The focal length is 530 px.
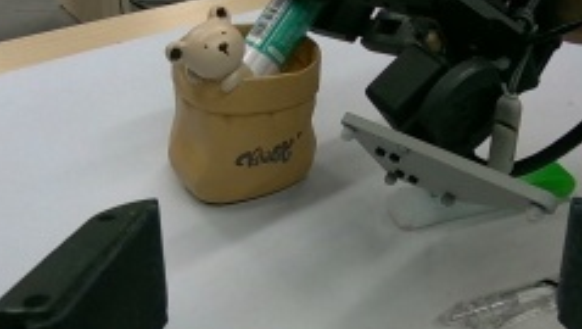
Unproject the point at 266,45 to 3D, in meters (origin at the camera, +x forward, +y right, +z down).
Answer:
(0.276, -0.012, -0.061)

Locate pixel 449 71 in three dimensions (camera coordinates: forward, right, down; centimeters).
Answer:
(19.1, 5.8, -3.4)

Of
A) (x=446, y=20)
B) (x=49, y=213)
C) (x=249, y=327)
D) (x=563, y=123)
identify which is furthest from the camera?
(x=563, y=123)

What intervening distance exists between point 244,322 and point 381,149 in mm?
101

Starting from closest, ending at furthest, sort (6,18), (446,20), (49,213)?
(446,20) → (49,213) → (6,18)

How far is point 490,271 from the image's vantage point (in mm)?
267

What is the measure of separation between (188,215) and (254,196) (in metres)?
0.037

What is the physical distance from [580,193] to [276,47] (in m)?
0.211

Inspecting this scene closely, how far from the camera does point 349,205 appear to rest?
303 millimetres

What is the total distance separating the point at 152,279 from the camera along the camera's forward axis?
0.093 meters

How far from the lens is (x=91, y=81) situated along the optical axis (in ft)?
1.305

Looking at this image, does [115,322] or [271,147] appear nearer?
[115,322]

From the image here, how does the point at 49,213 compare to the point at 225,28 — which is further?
the point at 49,213

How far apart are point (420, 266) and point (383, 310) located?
3.6cm

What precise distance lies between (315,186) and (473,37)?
0.145 meters

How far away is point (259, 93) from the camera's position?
260mm

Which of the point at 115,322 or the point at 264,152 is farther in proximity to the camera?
the point at 264,152

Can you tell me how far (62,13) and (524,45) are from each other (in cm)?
220.9

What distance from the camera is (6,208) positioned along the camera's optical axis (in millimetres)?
287

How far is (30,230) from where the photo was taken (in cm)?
27.5

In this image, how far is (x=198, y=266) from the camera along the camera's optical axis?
261 millimetres

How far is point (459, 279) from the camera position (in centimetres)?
26.2

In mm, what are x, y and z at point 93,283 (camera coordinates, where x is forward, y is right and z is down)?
(73, -27, 16)
